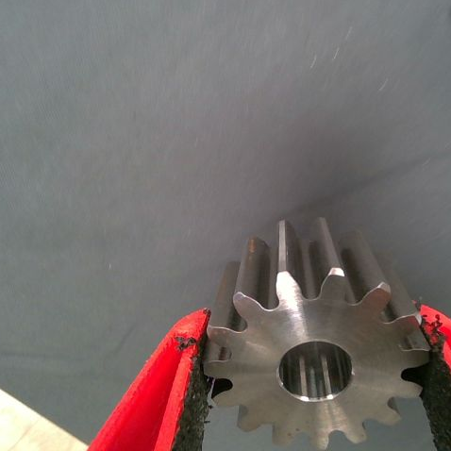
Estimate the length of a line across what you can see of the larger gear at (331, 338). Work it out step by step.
Real size ≈ 4.7 cm
Opposite edges: (213, 311), (426, 361)
Size in the image = √((426 - 213)² + (361 - 311)²) = 219 px
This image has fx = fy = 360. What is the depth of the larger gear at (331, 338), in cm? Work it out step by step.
Distance from the camera = focal length × real size / size in the image = 360 × 4.7 / 219 = 7.7 cm
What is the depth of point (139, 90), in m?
0.15
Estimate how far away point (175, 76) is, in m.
0.15
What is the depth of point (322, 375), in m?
0.09
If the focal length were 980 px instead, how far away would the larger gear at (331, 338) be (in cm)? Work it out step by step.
Distance from the camera = focal length × real size / size in the image = 980 × 4.7 / 219 = 21.0 cm
